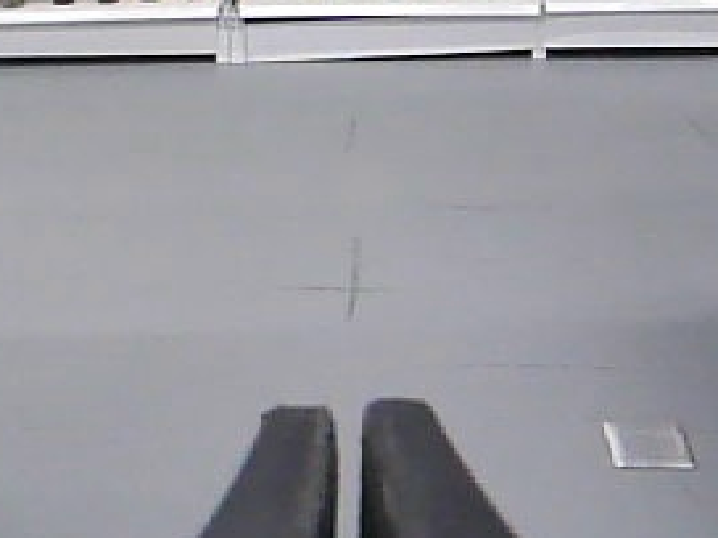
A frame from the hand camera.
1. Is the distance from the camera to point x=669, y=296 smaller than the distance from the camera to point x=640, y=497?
No
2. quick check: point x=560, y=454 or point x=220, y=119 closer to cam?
point x=560, y=454
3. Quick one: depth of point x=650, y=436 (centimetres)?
192
